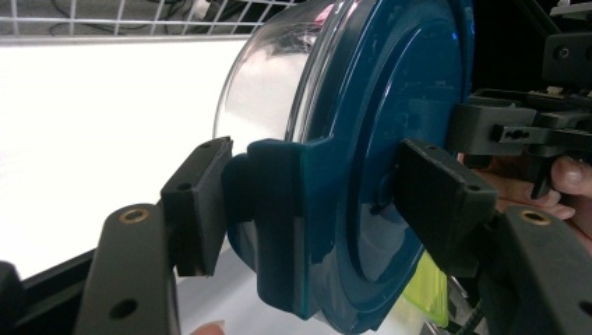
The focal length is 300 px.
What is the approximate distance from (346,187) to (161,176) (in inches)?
12.81

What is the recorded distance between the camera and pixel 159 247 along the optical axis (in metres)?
0.062

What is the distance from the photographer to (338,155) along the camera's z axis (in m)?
0.086

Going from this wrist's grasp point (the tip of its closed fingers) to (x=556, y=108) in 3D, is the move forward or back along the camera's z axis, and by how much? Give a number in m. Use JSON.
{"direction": "forward", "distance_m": 0.074}

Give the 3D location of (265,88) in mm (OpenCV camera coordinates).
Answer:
(-12, -31, 118)

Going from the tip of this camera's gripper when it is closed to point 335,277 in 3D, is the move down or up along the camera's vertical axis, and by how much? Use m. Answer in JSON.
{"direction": "down", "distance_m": 0.041}

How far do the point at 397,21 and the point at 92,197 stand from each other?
33.7 cm

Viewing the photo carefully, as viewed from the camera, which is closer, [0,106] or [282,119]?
[282,119]

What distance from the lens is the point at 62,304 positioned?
6.1 centimetres

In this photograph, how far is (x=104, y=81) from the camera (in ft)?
1.223

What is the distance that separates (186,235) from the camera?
0.076 meters

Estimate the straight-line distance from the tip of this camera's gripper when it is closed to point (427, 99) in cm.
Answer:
5.8

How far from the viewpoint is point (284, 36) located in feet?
0.395

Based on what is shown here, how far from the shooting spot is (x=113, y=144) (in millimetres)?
351

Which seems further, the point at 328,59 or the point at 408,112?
the point at 408,112

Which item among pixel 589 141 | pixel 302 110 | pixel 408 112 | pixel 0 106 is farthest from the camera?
pixel 0 106

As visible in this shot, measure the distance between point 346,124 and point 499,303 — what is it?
56 mm

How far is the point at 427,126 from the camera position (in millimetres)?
130

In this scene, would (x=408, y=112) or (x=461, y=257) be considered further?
(x=408, y=112)

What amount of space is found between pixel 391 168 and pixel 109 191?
0.321 metres

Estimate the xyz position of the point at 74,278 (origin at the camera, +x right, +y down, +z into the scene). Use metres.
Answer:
(-0.049, 0.025, 0.067)

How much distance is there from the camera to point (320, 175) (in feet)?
0.268

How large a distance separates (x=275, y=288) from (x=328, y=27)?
7.9 centimetres

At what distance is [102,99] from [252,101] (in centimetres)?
32.6

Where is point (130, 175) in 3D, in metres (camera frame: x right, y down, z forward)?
(-0.190, 0.008, 0.346)

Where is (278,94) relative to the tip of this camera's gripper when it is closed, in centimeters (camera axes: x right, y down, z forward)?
(-1.1, -2.2, 0.1)

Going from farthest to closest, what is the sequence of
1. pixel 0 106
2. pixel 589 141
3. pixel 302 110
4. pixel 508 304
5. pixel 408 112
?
pixel 0 106 > pixel 589 141 > pixel 408 112 > pixel 302 110 > pixel 508 304
